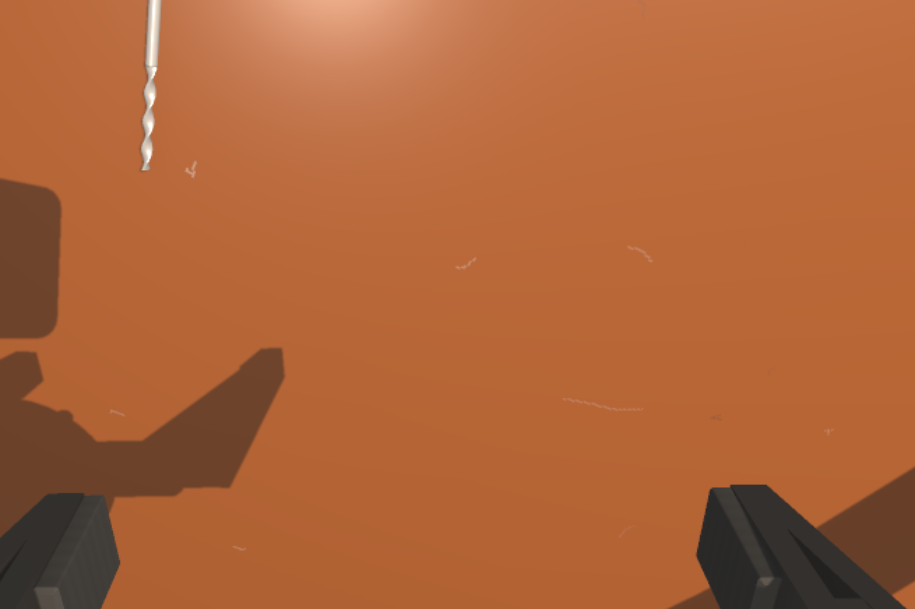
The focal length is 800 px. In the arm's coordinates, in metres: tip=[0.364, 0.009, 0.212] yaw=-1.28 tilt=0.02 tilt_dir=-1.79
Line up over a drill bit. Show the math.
Drill bit: pixel (151, 71)
Spot straight below the gripper: (393, 145)
Error right in the picture ≈ -0.065 m
Error up in the picture ≈ 0.021 m
Picture right, in the arm's axes = (cos(yaw), sin(yaw)) = (cos(-1.28), sin(-1.28)) = (0.287, -0.958)
Picture up, in the arm's axes = (-sin(yaw), cos(yaw)) = (0.958, 0.287)
Move = error right * picture right + error up * picture up = -0.065 * (0.287, -0.958) + 0.021 * (0.958, 0.287) = (0.001, 0.068) m
Target = tip + move = (0.364, 0.009) + (0.001, 0.068) = (0.365, 0.077) m
Distance to move = sqrt(0.001^2 + 0.068^2) = 0.068 m
Lined up to begin with (within 0.02 m)? 0.068 >= 0.02, so no
